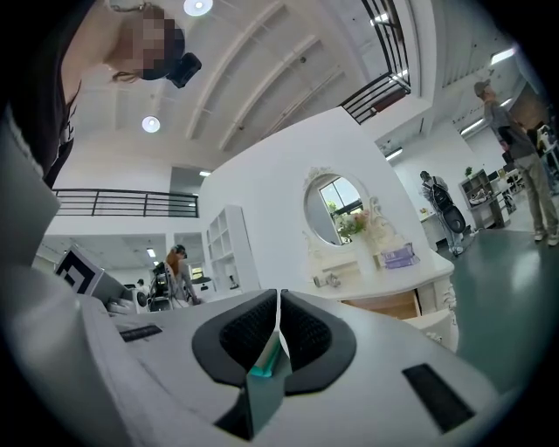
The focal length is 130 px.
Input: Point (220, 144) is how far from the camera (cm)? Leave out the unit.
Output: 494.7
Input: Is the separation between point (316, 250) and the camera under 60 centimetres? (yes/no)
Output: no
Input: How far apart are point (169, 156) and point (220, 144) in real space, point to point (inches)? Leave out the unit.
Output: 84.7
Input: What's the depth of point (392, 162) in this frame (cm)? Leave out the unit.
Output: 233.4
